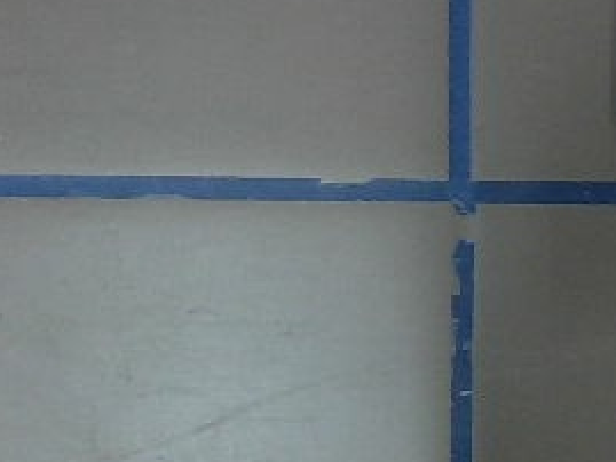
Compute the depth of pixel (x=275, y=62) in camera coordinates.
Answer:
Approx. 48.2 cm.
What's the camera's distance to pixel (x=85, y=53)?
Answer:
Approx. 49.0 cm.
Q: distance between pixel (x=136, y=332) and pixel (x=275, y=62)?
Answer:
Approx. 13.8 cm.
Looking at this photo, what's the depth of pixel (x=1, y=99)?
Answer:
Approx. 49.5 cm.
